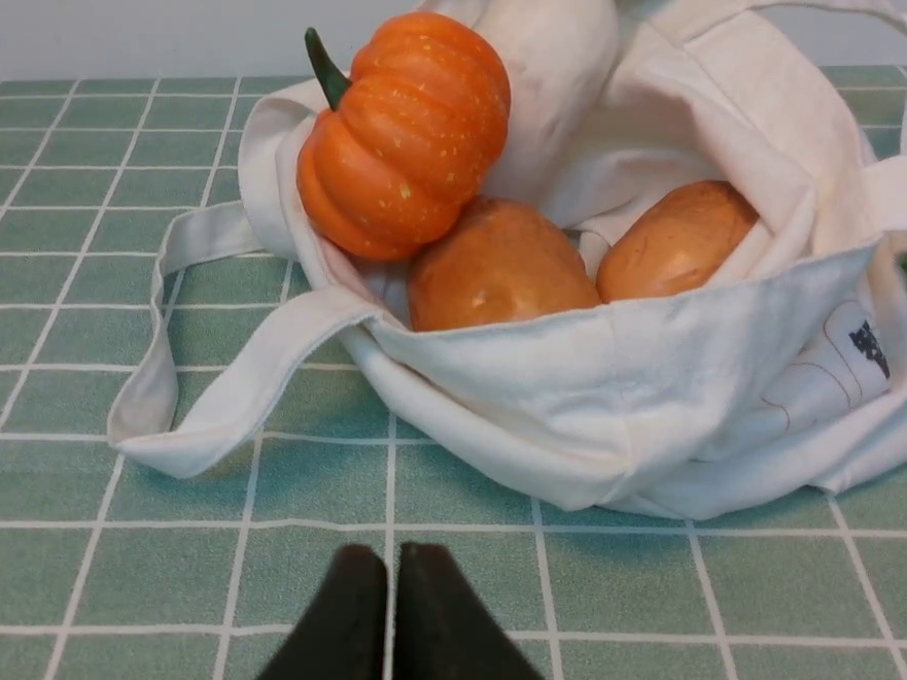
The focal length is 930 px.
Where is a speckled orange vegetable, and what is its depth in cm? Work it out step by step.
Location: (408, 137)
Opposite edges: (312, 130), (504, 142)
Apparent span = sqrt((504 - 312)^2 + (142 - 130)^2) = 192 px
Actual span: about 6.2 cm
Depth = focal length * actual span / apparent span = 930 * 6.2 / 192 = 30.0 cm
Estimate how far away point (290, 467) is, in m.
0.312
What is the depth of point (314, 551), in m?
0.286
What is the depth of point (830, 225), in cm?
27.0
